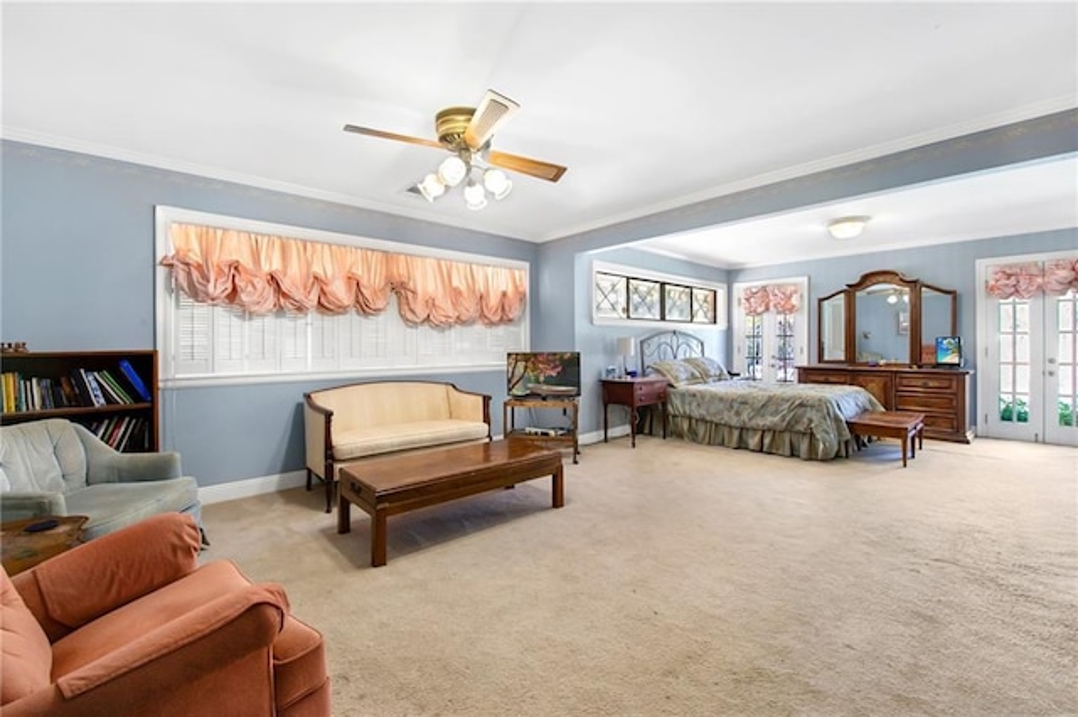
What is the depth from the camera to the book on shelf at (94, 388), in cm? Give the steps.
Edges: (83, 369), (100, 407)
Actual size parallel to the image plane ~ 26.4 cm
Apparent size = sqrt((100 - 83)**2 + (407 - 369)**2) = 42 px
Focal length ~ 480 px
Distance from the camera = focal length * actual size / apparent size = 480 * 26.4 / 42 = 301.7 cm
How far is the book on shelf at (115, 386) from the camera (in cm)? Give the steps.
Edges: (98, 371), (128, 403)
Actual size parallel to the image plane ~ 29.1 cm
Apparent size = sqrt((128 - 98)**2 + (403 - 371)**2) = 44 px
Distance from the camera = focal length * actual size / apparent size = 480 * 29.1 / 44 = 317.5 cm
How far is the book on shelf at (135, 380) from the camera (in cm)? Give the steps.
Edges: (120, 360), (150, 401)
Actual size parallel to the image plane ~ 33.4 cm
Apparent size = sqrt((150 - 120)**2 + (401 - 360)**2) = 51 px
Distance from the camera = focal length * actual size / apparent size = 480 * 33.4 / 51 = 314.4 cm
